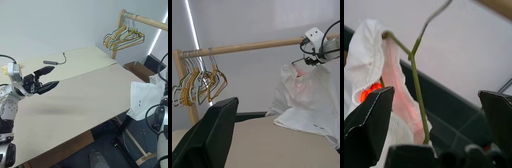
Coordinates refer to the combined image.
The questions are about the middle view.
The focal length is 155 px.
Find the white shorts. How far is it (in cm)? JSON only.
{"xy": [312, 104], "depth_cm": 62.8}
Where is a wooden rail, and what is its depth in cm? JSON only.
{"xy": [255, 46], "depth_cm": 61.5}
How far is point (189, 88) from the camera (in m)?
0.544
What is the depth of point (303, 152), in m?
0.411
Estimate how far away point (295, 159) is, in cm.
38.6
